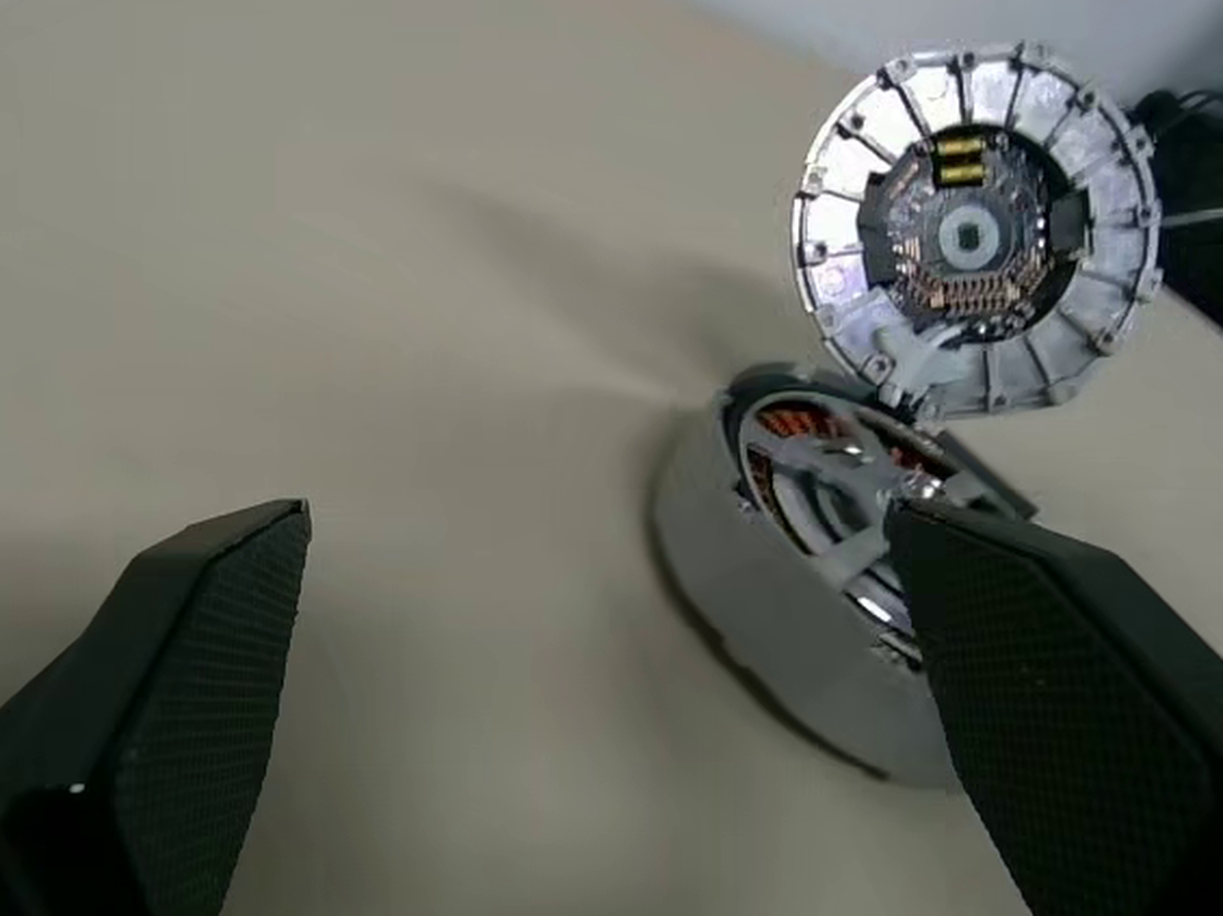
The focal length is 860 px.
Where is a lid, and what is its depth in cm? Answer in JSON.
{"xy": [975, 221], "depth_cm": 20.1}
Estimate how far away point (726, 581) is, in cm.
16.0
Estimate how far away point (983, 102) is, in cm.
19.6
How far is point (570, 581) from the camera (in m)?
0.157
